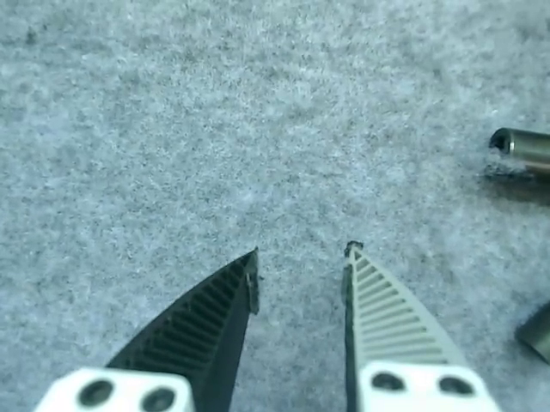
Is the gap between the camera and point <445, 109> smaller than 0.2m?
Yes.
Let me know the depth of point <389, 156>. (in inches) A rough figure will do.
Estimated at 6in.
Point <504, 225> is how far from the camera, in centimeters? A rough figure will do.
About 14cm from the camera.
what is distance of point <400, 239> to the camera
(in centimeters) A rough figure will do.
It's roughly 14cm from the lens.
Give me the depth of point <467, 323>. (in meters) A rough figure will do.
I'd say 0.14m.
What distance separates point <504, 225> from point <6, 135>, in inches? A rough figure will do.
About 8in.
